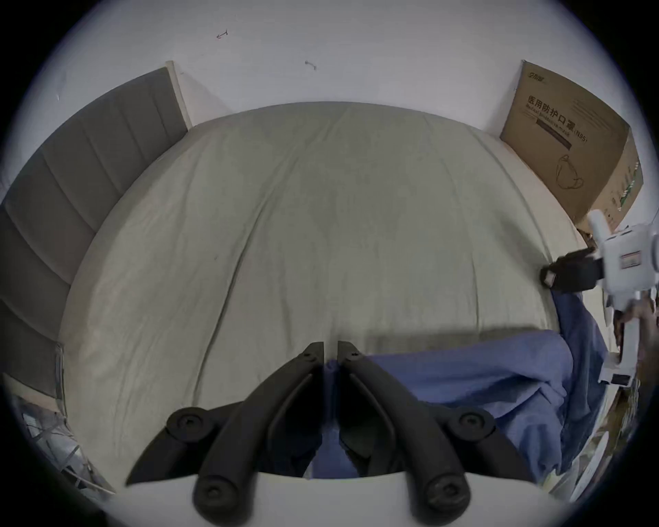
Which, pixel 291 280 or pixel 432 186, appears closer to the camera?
pixel 291 280

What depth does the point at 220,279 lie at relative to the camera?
0.621 feet

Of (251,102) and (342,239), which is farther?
(251,102)

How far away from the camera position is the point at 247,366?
0.144 meters

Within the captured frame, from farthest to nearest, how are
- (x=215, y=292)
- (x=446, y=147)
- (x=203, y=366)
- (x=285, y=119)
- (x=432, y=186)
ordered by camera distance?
(x=285, y=119)
(x=446, y=147)
(x=432, y=186)
(x=215, y=292)
(x=203, y=366)

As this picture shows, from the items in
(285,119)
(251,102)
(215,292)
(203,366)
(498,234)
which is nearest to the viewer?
(203,366)

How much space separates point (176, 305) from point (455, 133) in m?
0.817

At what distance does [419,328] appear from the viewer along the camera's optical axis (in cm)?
16.0

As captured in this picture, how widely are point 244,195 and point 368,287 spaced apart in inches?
8.72

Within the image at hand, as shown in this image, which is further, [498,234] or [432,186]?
[432,186]

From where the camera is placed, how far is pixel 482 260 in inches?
7.79

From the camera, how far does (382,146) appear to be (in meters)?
0.346

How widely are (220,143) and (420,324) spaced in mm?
579

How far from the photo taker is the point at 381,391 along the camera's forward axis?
63mm

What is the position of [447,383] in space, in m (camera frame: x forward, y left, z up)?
(0.125, -0.099, -0.100)

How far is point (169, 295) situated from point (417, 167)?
0.424 metres

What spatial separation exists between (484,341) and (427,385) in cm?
8.2

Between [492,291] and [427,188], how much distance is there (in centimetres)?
18.1

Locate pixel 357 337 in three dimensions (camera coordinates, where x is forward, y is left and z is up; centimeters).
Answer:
(15.9, -2.4, -6.3)

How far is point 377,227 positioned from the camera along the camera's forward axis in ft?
0.733

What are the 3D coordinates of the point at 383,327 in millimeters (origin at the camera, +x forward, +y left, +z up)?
(162, -47, -56)

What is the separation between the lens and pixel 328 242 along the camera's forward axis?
0.212m

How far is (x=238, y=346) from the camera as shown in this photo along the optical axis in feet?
0.502
